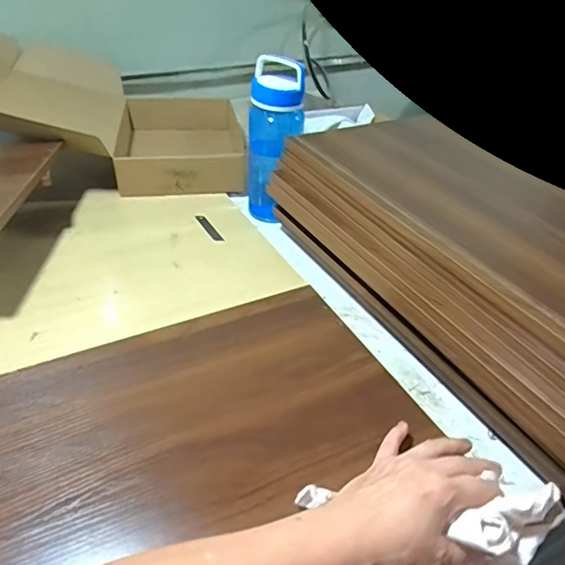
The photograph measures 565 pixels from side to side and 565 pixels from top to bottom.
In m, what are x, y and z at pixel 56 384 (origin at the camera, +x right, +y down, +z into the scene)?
(-0.227, 0.102, 0.483)

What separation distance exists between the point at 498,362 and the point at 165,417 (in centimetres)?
33.9

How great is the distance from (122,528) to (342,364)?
0.858 feet

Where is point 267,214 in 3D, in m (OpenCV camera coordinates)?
(-0.030, -0.138, 0.977)

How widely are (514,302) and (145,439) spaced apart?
0.378 meters

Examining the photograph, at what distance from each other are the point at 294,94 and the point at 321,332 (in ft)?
1.593

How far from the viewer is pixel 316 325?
57.5 cm

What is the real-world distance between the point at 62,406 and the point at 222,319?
19.5 centimetres

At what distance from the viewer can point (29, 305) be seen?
2.334 feet

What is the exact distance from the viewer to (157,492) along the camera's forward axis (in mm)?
403

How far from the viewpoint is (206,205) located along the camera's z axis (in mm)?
980

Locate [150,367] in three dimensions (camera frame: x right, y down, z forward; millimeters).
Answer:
(-141, 91, 516)

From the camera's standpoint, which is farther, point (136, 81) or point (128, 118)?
point (136, 81)

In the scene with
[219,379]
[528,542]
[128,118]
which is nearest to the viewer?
[528,542]

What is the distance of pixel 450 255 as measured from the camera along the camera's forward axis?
54.9 cm

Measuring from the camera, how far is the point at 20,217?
2.817 ft

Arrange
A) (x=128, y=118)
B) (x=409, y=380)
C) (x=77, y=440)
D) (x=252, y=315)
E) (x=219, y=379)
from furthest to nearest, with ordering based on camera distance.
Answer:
1. (x=128, y=118)
2. (x=409, y=380)
3. (x=252, y=315)
4. (x=219, y=379)
5. (x=77, y=440)

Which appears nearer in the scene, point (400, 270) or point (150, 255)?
point (400, 270)

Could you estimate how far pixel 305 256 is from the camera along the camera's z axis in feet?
2.942

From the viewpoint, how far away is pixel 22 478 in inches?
16.07

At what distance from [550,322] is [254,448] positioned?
300 mm

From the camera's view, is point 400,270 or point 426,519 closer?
point 426,519

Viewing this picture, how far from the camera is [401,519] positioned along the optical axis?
334mm
